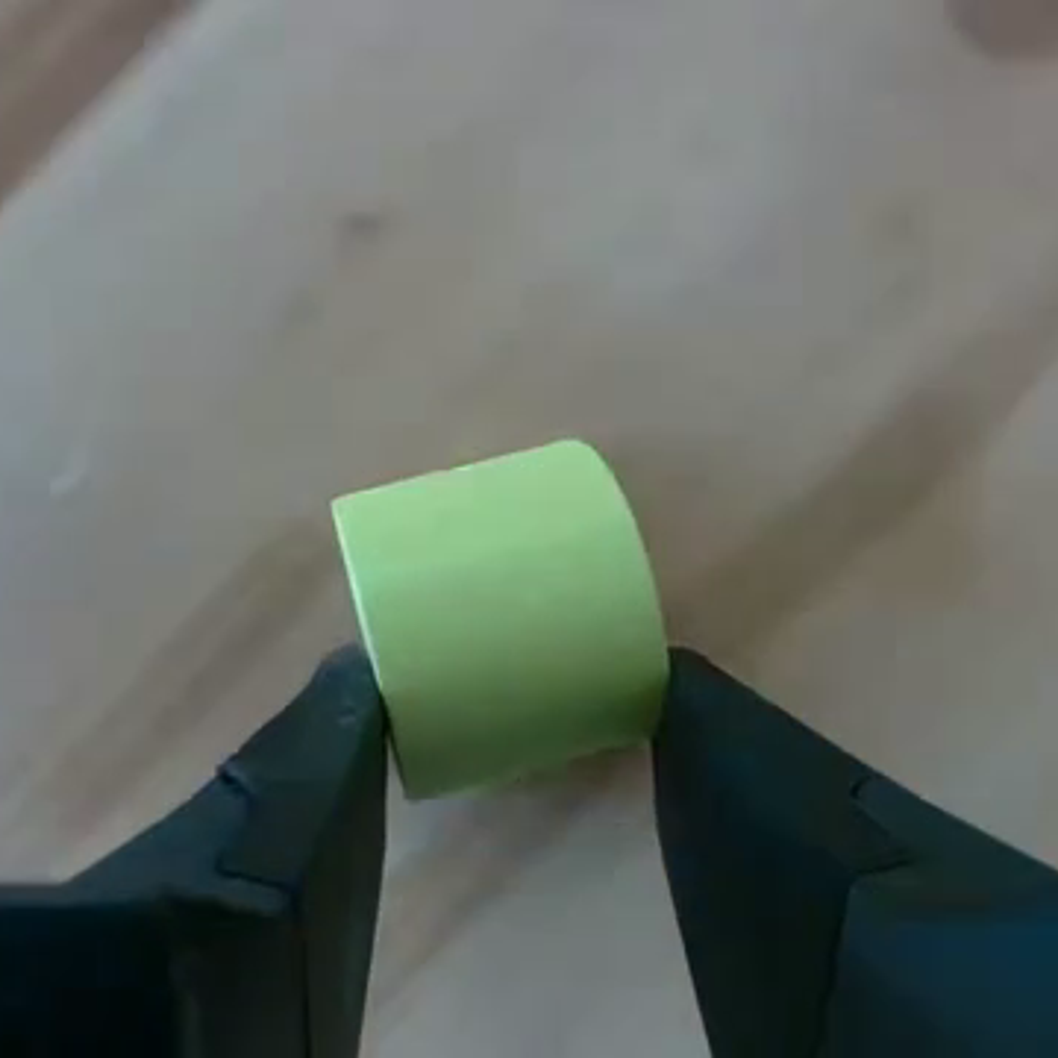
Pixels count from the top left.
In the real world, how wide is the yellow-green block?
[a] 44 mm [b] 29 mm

b

